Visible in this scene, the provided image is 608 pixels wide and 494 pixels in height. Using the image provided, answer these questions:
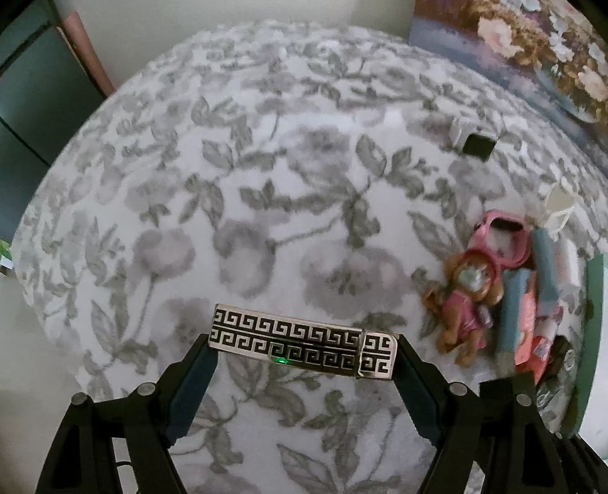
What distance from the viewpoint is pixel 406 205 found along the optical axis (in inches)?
7.59

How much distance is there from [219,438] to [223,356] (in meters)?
0.06

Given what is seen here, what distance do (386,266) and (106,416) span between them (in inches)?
7.07

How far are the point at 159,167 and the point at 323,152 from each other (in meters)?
0.17

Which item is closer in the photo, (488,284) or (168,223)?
(488,284)

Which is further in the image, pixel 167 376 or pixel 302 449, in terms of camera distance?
pixel 302 449

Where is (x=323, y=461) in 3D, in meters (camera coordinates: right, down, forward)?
(0.014, 0.141, 0.124)

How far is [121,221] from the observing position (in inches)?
8.21

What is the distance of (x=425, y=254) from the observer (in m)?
0.18

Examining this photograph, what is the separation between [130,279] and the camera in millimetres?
183

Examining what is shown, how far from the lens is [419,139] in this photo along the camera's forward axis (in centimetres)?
22.1

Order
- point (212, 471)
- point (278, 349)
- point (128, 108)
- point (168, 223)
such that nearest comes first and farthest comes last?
point (278, 349)
point (212, 471)
point (168, 223)
point (128, 108)

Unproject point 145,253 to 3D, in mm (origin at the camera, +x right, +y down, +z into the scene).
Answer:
(-137, 3, 191)

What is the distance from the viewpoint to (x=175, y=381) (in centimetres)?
6.8

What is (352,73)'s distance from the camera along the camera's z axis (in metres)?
0.27

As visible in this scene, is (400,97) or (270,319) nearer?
(270,319)

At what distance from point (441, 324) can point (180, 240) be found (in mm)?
211

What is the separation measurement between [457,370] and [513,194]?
0.19 meters

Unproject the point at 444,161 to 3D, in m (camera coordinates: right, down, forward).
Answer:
(0.135, -0.085, 0.210)

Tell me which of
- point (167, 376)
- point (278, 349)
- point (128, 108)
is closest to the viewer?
point (167, 376)

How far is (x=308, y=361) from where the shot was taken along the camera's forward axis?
8.9cm

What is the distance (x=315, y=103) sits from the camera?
24.7 cm

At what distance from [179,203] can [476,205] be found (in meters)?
0.27
